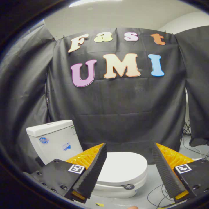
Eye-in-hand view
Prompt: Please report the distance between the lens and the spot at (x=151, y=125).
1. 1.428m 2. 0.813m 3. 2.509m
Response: 2

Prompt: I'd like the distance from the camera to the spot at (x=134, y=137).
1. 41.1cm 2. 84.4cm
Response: 2

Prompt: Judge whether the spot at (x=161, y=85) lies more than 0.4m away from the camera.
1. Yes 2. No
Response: 1

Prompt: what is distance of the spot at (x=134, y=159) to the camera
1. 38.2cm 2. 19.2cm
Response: 1

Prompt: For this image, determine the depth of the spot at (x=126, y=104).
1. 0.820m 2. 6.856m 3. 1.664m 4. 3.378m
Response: 1

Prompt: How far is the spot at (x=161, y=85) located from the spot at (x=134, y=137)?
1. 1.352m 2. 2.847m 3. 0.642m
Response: 3

